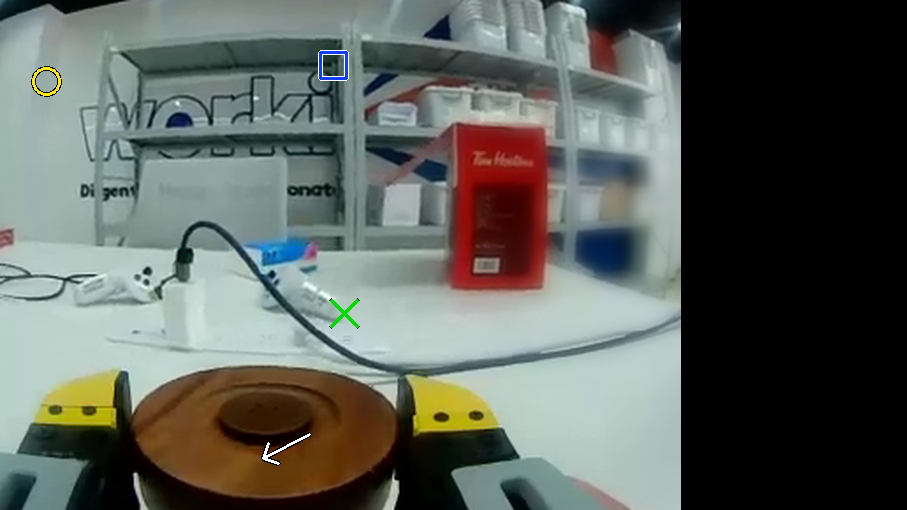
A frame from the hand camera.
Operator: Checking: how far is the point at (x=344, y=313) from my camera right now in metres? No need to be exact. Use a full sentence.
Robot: As far as I can tell, the point at (x=344, y=313) is 0.5 meters from the camera.
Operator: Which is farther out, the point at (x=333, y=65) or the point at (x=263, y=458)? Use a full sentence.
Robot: Between the point at (x=263, y=458) and the point at (x=333, y=65), the one that lies farther from the camera is the point at (x=333, y=65).
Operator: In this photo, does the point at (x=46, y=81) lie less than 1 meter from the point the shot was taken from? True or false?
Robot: false
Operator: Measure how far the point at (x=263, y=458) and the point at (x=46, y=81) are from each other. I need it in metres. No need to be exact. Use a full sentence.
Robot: The distance from the point at (x=263, y=458) to the point at (x=46, y=81) is 3.3 meters.
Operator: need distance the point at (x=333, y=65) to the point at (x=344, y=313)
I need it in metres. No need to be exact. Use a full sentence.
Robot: The distance from the point at (x=333, y=65) to the point at (x=344, y=313) is 2.3 meters.
